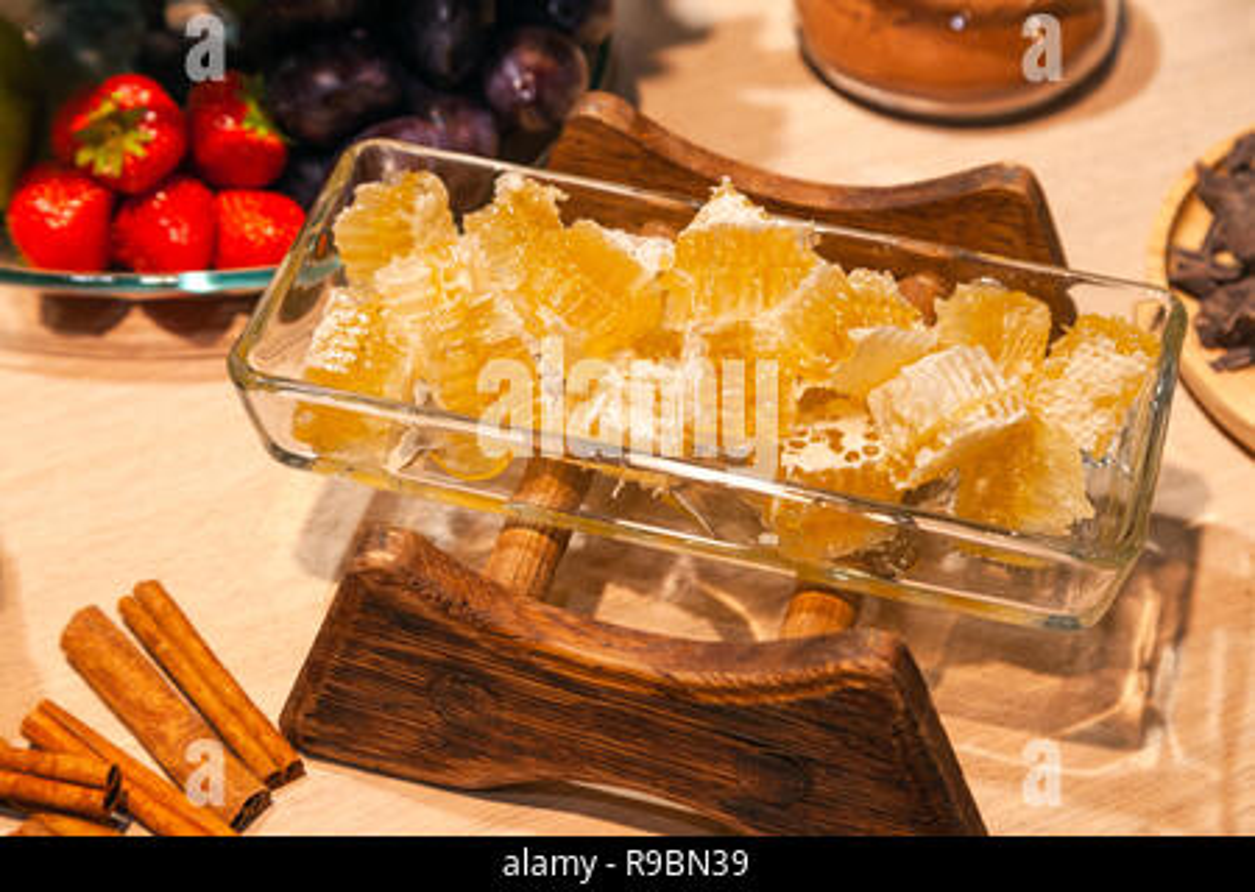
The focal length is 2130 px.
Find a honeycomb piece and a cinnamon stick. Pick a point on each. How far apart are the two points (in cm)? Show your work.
Honeycomb piece: at (570, 271), depth ≈ 58.0 cm
Cinnamon stick: at (160, 717), depth ≈ 59.0 cm
Difference across the image ≈ 16.7 cm
Depth difference = 59.0 − 58.0 = 1.0 cm
Straight-line distance = √(difference across the image² + depth difference²) = √(16.7² + 1.0²) = 16.7 cm
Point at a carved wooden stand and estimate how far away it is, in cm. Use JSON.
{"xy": [634, 687], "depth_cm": 53.4}
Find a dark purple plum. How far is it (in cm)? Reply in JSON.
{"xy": [444, 126], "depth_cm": 68.6}
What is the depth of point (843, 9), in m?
0.754
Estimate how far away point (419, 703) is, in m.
0.563
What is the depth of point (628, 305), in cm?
58.0
